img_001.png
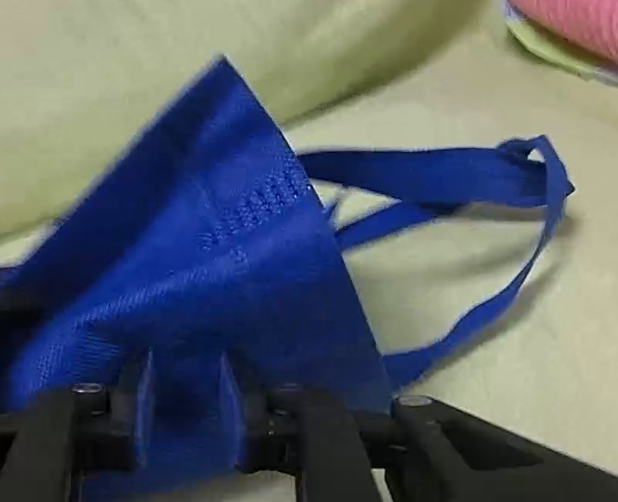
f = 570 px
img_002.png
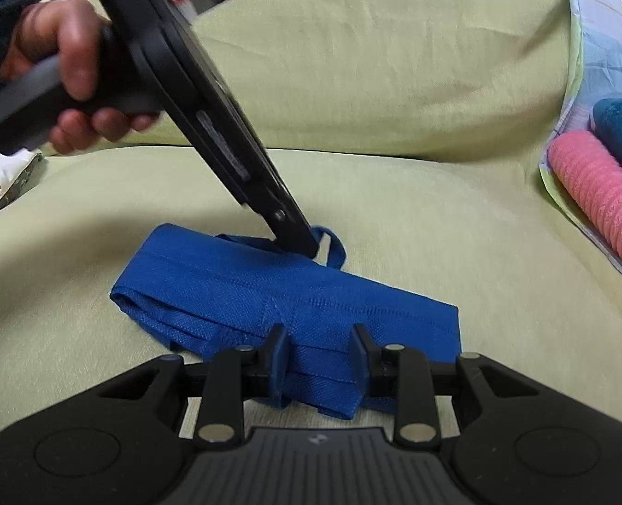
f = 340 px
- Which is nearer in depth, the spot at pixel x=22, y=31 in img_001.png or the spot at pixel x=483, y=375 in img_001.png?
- The spot at pixel x=483, y=375 in img_001.png
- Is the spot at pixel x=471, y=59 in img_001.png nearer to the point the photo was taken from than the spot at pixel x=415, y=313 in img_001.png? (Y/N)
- N
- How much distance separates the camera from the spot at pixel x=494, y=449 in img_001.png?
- 7.7 cm
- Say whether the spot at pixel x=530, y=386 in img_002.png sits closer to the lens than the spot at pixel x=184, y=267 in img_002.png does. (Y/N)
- Y
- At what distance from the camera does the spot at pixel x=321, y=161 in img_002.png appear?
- 45.8 cm
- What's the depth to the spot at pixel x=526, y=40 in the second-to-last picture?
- 53.8 cm
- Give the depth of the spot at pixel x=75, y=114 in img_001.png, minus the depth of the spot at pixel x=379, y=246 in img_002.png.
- 26.9 cm
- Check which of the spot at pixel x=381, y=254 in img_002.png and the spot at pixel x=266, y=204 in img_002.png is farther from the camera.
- The spot at pixel x=381, y=254 in img_002.png
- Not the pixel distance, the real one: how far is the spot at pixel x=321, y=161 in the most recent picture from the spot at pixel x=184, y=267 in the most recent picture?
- 32.1 cm
